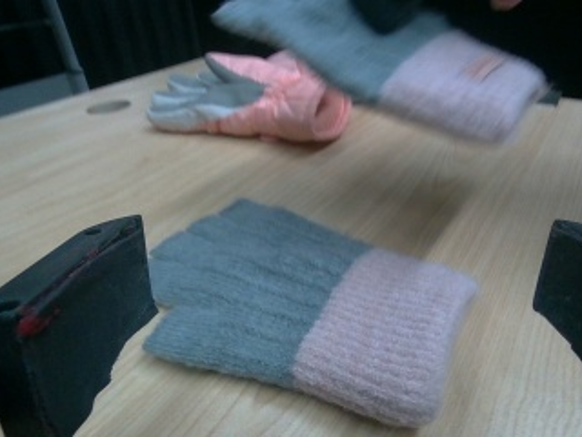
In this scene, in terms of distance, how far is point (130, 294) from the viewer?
0.08 metres

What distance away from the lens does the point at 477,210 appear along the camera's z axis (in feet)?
0.80

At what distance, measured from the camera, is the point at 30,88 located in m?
1.48

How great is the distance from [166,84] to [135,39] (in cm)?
108.4

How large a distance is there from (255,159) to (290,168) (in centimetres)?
3.5

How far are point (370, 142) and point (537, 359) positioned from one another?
22.1 centimetres

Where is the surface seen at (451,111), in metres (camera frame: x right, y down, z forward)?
(0.066, -0.044, 0.159)

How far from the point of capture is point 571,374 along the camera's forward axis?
147 millimetres

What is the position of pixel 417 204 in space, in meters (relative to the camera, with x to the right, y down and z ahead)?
(0.082, -0.009, 0.253)

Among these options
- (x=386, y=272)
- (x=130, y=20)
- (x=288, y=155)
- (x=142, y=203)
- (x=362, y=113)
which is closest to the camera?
(x=386, y=272)

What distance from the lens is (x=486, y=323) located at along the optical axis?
0.560ft

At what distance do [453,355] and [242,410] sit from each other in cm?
8.6

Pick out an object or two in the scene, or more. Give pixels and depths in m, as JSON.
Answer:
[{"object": "lifted glove", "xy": [402, 55], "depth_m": 0.182}]

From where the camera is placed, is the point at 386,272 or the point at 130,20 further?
the point at 130,20

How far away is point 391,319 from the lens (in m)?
0.15

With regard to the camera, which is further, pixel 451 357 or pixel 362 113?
pixel 362 113

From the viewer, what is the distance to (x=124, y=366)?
0.547ft

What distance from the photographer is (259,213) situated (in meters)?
0.24
